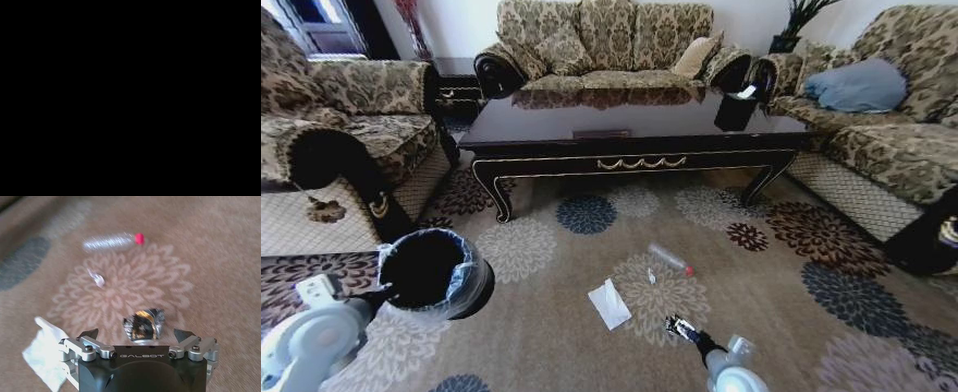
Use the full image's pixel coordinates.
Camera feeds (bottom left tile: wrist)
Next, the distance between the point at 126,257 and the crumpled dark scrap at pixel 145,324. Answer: 27.5 cm
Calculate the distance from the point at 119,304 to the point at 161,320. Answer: 14.5 cm
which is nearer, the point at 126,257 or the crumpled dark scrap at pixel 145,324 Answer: the crumpled dark scrap at pixel 145,324
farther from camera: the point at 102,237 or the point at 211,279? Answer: the point at 102,237
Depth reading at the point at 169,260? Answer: 45.4 cm
